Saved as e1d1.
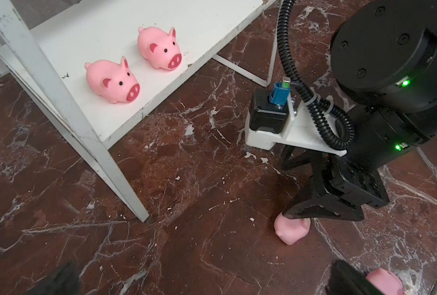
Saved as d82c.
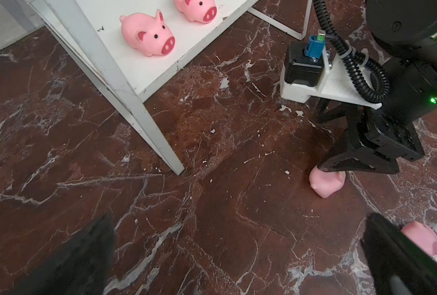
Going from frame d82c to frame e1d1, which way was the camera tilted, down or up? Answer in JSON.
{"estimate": "up"}
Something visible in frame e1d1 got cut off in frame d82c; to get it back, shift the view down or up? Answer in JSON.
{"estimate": "up"}
